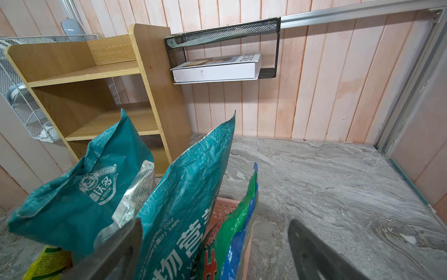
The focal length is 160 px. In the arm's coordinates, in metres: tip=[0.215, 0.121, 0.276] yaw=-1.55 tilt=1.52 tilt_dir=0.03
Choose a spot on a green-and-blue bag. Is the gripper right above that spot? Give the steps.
Green-and-blue bag: at (239, 218)
Spot straight below the gripper: (222, 261)
Error right in the picture ~ 0.016 m
Error up in the picture ~ 0.032 m
Picture right, in the arm's axes = (cos(yaw), sin(yaw)) = (cos(-1.55), sin(-1.55)) = (0.021, -1.000)
Picture up, in the arm's axes = (-sin(yaw), cos(yaw)) = (1.000, 0.021)
Move = error right * picture right + error up * picture up = 0.016 * (0.021, -1.000) + 0.032 * (1.000, 0.021) = (0.032, -0.015) m
Goal = tip + move = (0.215, 0.121) + (0.032, -0.015) = (0.247, 0.106) m
Distance to move = sqrt(0.032**2 + (-0.015)**2) = 0.035 m
Lined up (within 0.02 m)? 0.035 >= 0.02, so no
